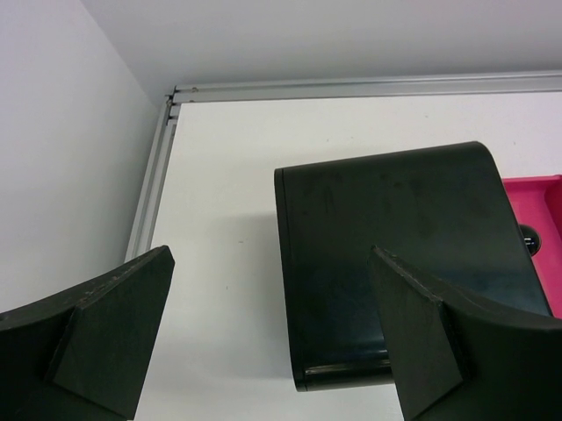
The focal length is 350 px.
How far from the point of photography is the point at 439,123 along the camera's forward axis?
0.52m

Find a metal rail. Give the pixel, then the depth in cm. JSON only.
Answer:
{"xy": [352, 88], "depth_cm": 56.8}

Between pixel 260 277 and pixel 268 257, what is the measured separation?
0.096 feet

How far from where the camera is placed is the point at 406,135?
51.6 cm

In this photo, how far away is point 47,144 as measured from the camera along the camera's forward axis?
0.43 meters

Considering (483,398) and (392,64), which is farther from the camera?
(392,64)

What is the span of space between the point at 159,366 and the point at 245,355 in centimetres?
11.2

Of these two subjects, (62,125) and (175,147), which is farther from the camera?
(175,147)

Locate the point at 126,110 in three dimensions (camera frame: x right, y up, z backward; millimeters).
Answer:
(-274, 176, -595)

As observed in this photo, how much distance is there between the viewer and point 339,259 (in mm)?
271

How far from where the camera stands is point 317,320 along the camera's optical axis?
0.26 meters

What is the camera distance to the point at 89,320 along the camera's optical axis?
0.286 ft

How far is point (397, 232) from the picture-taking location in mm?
274

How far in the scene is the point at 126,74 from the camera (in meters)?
0.59

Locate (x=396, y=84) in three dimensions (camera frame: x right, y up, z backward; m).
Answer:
(0.183, 0.206, -0.557)

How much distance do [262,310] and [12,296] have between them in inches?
11.46

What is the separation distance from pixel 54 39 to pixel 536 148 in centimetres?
66.9

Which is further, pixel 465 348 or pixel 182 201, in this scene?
pixel 182 201
